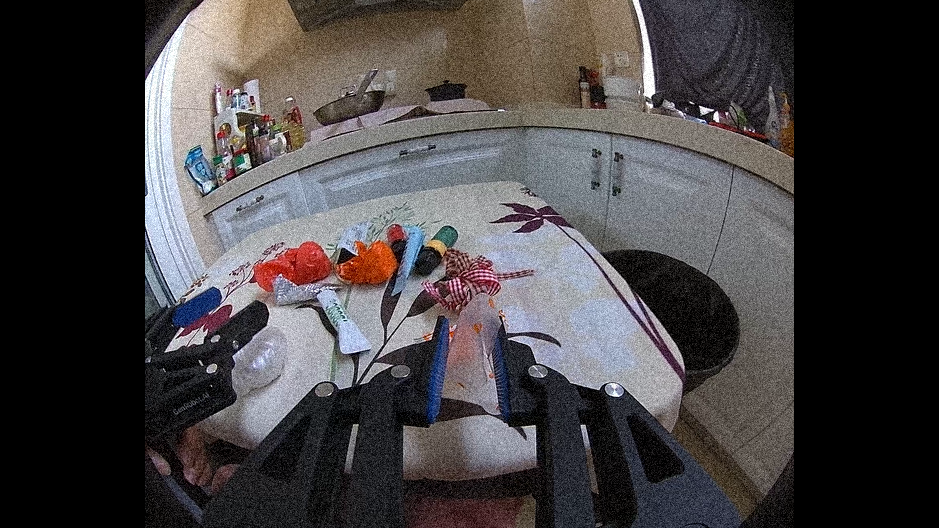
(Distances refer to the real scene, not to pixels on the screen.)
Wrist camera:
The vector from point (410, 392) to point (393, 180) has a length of 78 centimeters.
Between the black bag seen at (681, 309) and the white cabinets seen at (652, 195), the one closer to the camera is the black bag.
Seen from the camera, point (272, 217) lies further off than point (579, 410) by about 55 centimeters.
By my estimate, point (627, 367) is 13 centimeters from the camera.
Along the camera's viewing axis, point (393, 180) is 75 centimeters out.
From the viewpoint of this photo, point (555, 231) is 30 centimeters away.
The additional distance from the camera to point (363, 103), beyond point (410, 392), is 66 centimeters.
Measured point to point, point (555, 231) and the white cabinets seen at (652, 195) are 39 centimeters apart.
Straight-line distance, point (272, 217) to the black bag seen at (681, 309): 107 centimeters.
